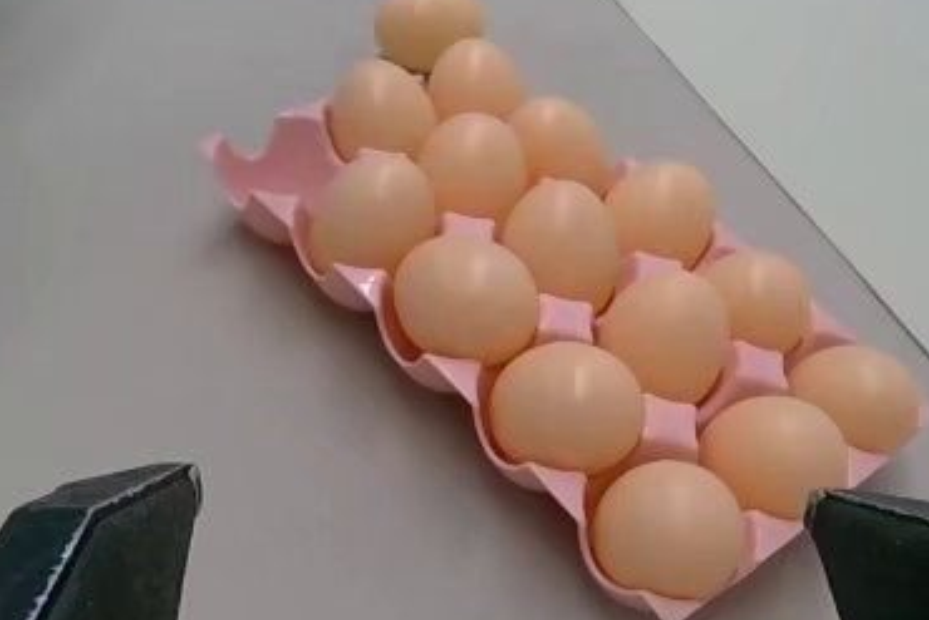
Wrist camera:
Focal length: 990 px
**Question:** Which side edge of the image is the smooth pale orange-tan egg at pixel (669, 523) not close to, right or left? Return JSON.
**Answer:** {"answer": "left"}

**Question:** Which way should the camera pan to push the pink moulded egg carton at pixel (272, 184) out of the frame as quickly as possible: right or left? Return JSON.
**Answer:** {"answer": "right"}

**Question:** Would rotating the camera to the right push the smooth pale orange-tan egg at pixel (669, 523) further from the centre of view? Return JSON.
**Answer:** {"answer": "no"}

